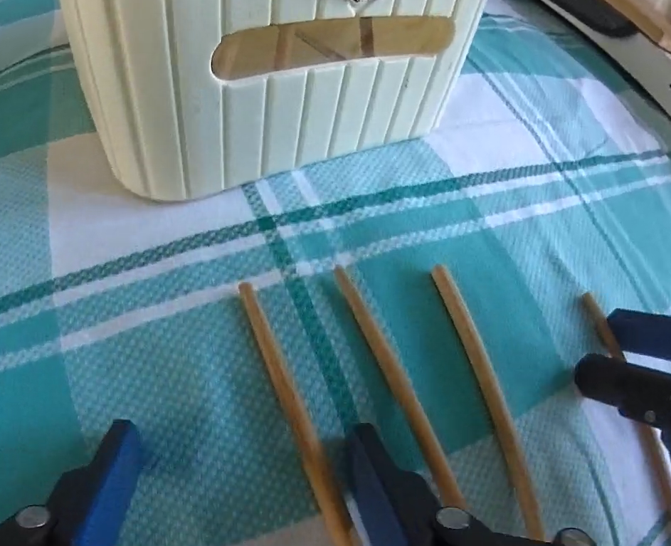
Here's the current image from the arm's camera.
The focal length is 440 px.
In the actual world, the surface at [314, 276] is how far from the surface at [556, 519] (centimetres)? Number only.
12.0
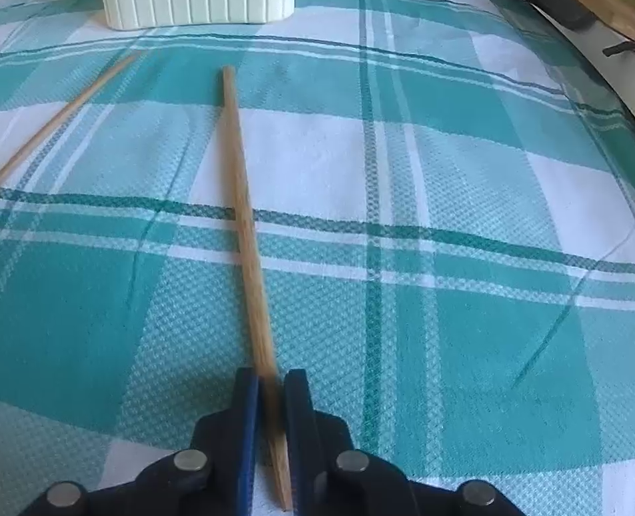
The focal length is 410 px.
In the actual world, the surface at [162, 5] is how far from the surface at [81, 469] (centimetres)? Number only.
31.6
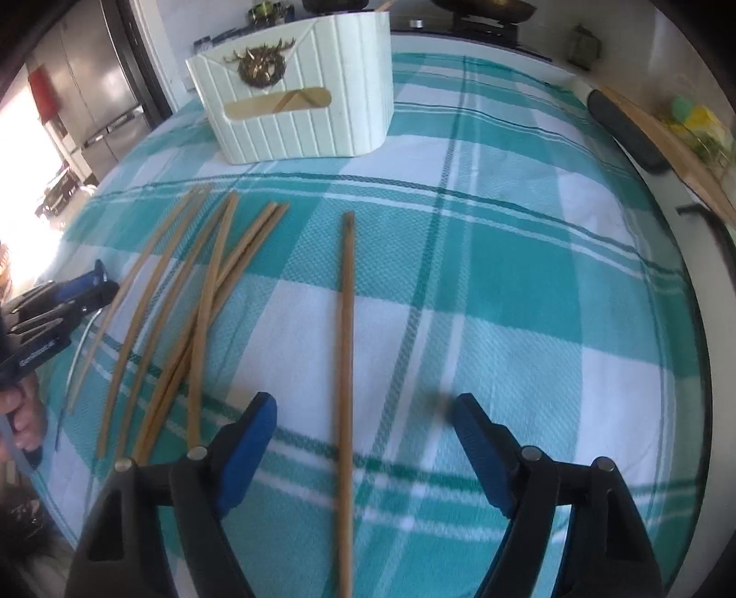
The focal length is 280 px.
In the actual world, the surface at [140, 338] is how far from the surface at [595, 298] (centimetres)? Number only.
29.4
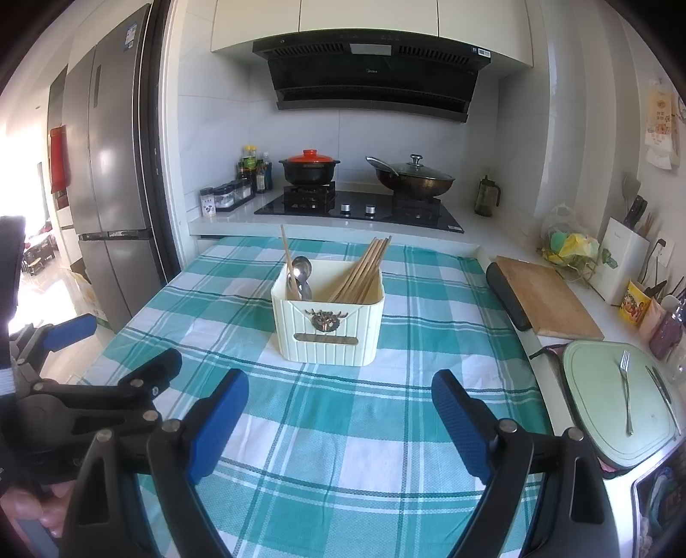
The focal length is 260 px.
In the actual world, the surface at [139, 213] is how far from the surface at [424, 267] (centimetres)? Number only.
107.2
